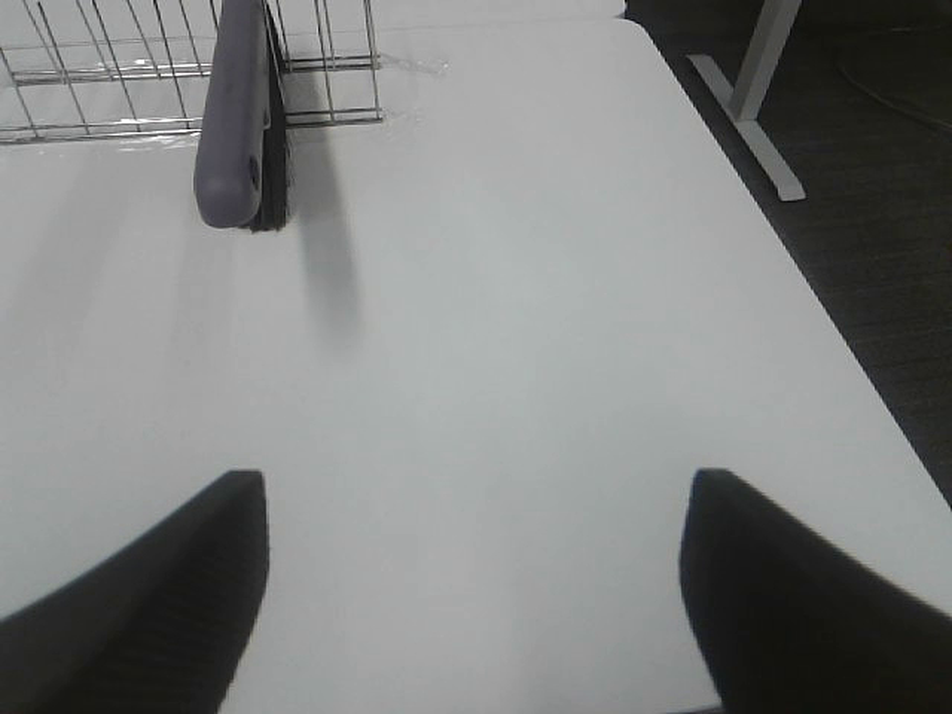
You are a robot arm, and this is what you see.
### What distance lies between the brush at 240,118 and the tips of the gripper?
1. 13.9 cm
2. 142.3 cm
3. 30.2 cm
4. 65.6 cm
3.

